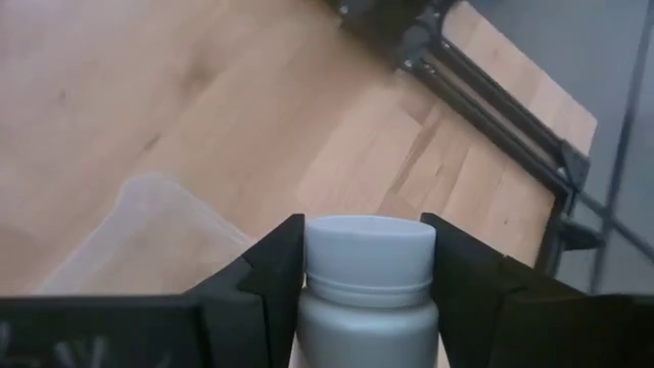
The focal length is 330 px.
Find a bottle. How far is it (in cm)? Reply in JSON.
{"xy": [369, 312], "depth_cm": 7.9}
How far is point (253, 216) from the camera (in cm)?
34.8
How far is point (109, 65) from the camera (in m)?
0.337
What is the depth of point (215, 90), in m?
0.367
